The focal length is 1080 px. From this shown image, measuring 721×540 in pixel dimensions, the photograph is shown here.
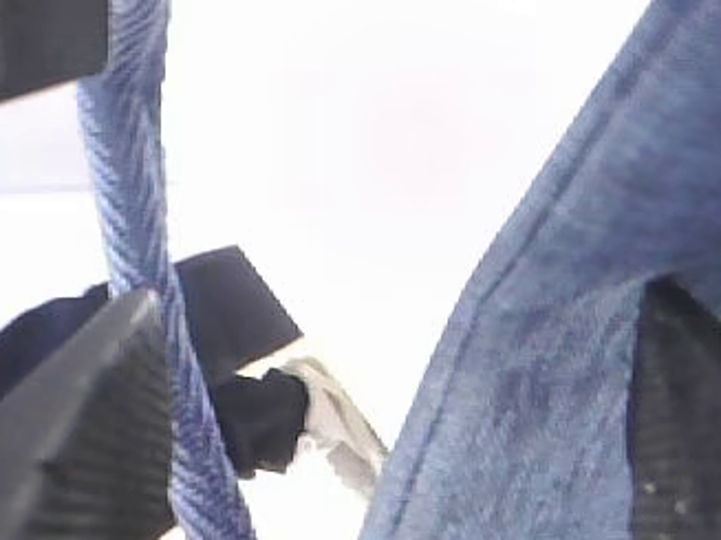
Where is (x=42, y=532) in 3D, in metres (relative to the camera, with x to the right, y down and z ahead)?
(-0.023, 0.019, 0.084)

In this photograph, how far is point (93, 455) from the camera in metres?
0.096

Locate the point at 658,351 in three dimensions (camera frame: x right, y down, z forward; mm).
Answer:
(28, 8, 104)

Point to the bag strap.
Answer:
(151, 197)

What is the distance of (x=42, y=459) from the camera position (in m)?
0.086

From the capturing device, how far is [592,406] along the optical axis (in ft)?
0.416

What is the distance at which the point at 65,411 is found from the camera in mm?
93

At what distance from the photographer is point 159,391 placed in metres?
0.115

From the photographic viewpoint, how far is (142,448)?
110 millimetres

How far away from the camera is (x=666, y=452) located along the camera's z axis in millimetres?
104

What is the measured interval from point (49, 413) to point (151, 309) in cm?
2.2

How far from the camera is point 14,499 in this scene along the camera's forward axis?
81 millimetres
